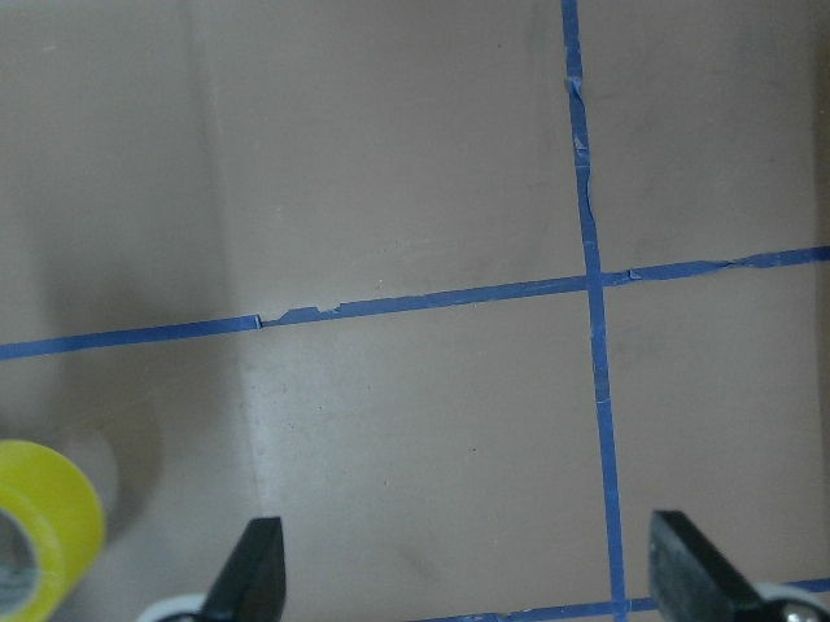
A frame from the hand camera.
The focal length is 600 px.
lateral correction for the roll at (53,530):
left
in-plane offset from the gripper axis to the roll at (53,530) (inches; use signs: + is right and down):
-8.5, 3.2
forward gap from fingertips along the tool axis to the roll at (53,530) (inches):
6.6
